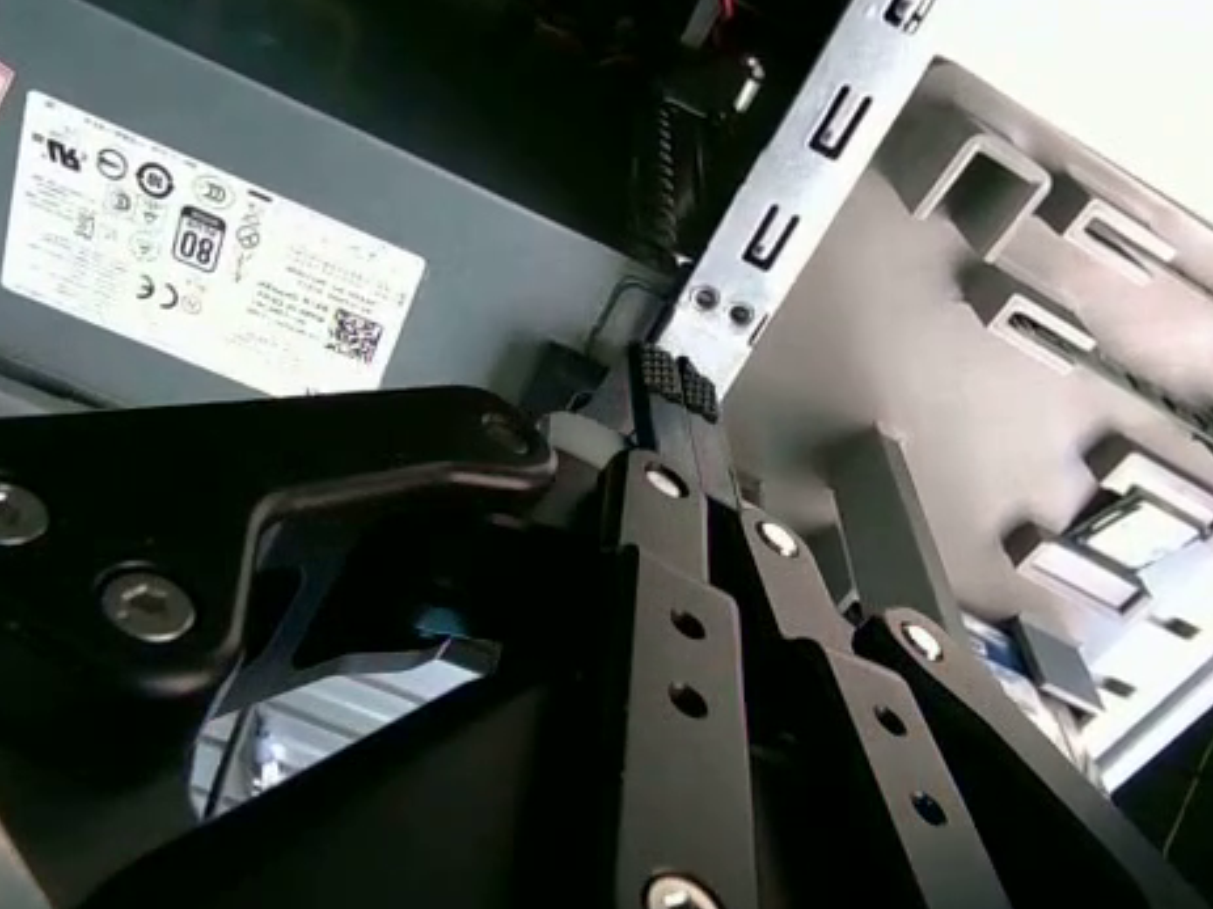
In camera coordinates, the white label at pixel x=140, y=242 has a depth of 202 millimeters.
